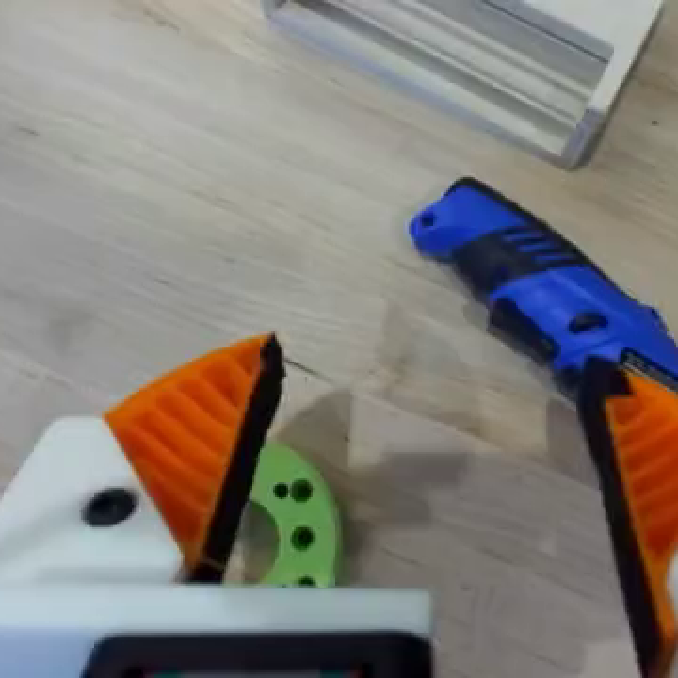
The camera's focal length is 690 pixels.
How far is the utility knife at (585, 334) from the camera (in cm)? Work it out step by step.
Real size ≈ 4.8 cm
Opposite edges: (552, 373), (623, 290)
Size in pixels = √((623 - 552)² + (373 - 290)²) = 109 px
Distance = focal length × real size / size in pixels = 690 × 4.8 / 109 = 30.4 cm
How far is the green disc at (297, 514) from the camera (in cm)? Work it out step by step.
Real size ≈ 3.0 cm
Opposite edges: (266, 514), (339, 514)
Size in pixels = 339 - 266 = 73 px
Distance = focal length × real size / size in pixels = 690 × 3.0 / 73 = 28.4 cm
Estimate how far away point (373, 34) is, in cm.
35.5
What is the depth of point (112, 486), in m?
0.15
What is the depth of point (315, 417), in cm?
31.4
